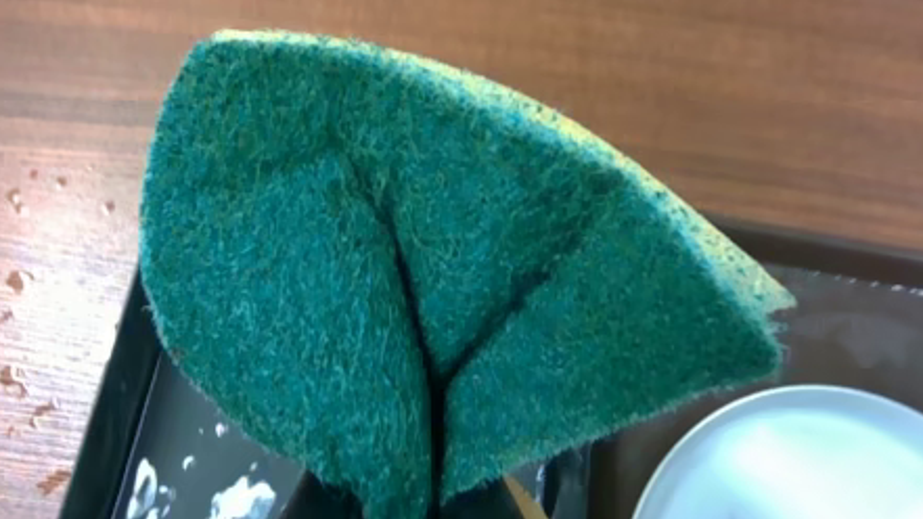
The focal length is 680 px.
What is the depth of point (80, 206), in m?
0.320
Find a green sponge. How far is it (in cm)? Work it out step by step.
Position in the image: (451, 296)
Edge pixels: (191, 56), (595, 436)
Apparent size = sqrt((595 - 191)^2 + (436 - 56)^2) = 555 px
Physical size ≈ 6.0 cm
Depth = focal length * physical size / apparent size = 680 * 6.0 / 555 = 7.4 cm
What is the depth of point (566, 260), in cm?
7.4
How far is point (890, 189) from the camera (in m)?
0.342
